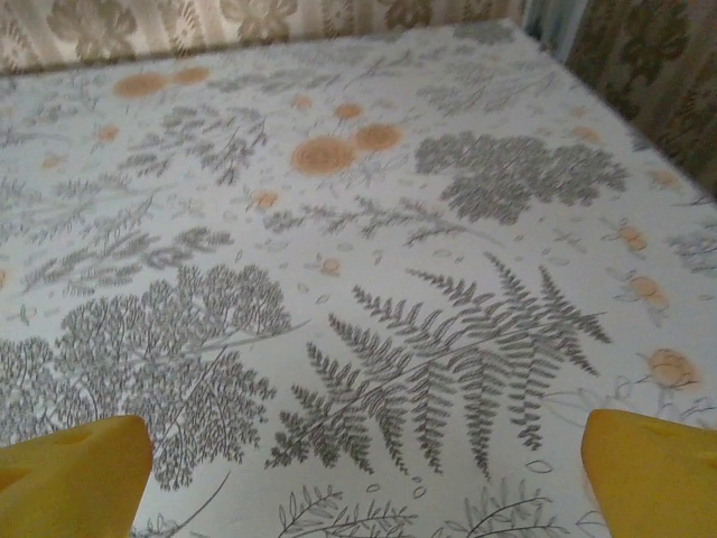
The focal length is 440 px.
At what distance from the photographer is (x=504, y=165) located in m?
0.278

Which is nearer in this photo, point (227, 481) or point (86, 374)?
point (227, 481)

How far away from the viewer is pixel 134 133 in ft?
1.002

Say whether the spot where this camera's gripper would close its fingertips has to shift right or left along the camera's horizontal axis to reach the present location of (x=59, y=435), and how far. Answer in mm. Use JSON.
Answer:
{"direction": "left", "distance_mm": 57}

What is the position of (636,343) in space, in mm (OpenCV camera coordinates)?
(125, 34, 197)

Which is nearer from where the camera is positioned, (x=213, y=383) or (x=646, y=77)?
(x=213, y=383)

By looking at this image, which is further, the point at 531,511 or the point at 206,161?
the point at 206,161

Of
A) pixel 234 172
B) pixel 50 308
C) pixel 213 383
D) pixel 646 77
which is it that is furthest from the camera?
pixel 646 77

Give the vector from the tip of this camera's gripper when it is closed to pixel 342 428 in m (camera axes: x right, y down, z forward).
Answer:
(-0.009, 0.028, 0.081)

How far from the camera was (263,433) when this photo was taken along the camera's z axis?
173mm

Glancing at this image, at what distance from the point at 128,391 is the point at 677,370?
237 mm

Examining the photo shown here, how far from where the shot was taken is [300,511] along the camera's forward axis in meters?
0.155

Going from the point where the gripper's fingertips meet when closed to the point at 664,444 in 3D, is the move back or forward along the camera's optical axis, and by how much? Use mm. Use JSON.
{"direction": "back", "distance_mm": 21}

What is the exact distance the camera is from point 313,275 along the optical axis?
0.224 m

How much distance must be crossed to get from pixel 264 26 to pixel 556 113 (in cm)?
27.0

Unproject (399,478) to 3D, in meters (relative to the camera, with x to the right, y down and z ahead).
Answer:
(0.014, 0.078, 0.162)

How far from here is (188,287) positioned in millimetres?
220

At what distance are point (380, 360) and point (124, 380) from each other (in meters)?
0.111

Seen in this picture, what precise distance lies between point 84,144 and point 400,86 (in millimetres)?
233

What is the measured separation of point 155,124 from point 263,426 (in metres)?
0.242

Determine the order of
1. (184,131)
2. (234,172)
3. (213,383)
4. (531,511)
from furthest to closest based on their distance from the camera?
(184,131) → (234,172) → (213,383) → (531,511)

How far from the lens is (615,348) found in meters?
0.195

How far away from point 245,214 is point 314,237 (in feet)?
0.146

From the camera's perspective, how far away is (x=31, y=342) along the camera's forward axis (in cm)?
20.1

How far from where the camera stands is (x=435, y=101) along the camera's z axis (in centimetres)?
32.7

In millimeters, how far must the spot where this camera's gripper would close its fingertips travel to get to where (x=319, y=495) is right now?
82

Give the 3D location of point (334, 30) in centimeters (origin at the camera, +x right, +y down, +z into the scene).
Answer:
(-2.6, -22.7, 41.5)
